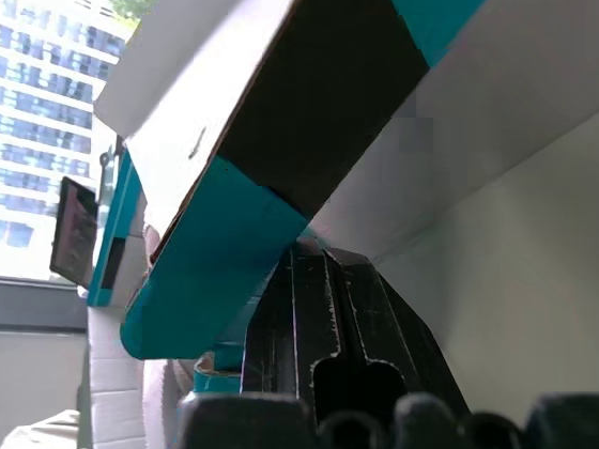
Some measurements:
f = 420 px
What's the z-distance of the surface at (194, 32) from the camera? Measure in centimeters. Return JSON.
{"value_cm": 23.5}

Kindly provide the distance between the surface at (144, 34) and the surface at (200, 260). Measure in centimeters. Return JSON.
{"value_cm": 21.1}

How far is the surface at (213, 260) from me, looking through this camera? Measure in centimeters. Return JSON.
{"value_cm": 8.5}

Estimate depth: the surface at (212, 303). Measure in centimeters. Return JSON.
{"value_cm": 9.4}

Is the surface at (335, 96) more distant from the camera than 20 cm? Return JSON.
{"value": false}

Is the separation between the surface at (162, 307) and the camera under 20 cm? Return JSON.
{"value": true}

